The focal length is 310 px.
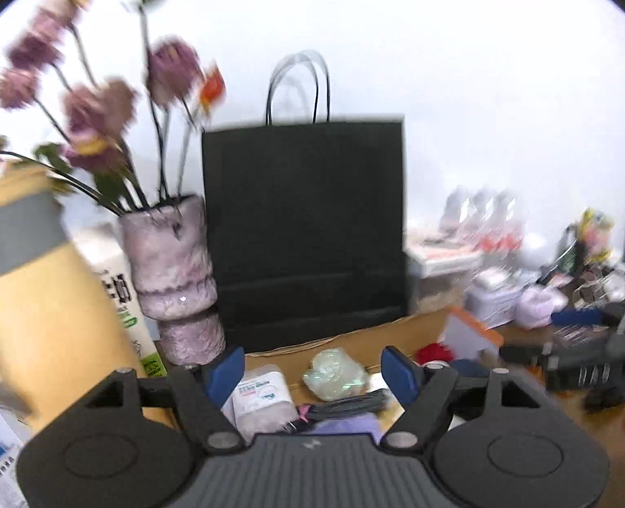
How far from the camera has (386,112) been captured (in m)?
0.44

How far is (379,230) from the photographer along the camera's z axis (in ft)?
1.25

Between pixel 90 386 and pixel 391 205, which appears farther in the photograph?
pixel 391 205

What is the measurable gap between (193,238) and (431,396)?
1.128ft

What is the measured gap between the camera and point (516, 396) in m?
0.07

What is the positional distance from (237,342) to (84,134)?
1.088ft

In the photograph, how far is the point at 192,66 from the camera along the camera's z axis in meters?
0.23

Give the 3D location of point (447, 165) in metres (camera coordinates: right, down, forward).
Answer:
(0.236, -0.160, 0.481)

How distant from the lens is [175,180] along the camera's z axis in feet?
1.26

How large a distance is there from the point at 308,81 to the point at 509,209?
0.44 metres

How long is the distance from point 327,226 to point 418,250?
133 mm

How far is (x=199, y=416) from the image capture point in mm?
65

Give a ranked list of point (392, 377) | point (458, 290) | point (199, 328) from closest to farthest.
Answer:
point (392, 377) → point (199, 328) → point (458, 290)

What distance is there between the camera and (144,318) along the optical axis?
0.37 m

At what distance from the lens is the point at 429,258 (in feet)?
1.22

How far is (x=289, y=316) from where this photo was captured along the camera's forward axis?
0.41 m

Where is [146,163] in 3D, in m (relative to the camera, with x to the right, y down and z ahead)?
(-0.245, -0.138, 0.386)

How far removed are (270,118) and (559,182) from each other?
65.1 centimetres

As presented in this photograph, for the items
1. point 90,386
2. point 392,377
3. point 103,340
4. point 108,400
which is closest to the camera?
point 108,400

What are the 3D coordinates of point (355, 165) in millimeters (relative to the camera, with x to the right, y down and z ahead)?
(51, -108, 354)

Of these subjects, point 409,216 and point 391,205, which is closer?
point 391,205

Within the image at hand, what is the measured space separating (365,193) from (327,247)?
0.08 meters

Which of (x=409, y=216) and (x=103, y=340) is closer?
(x=103, y=340)
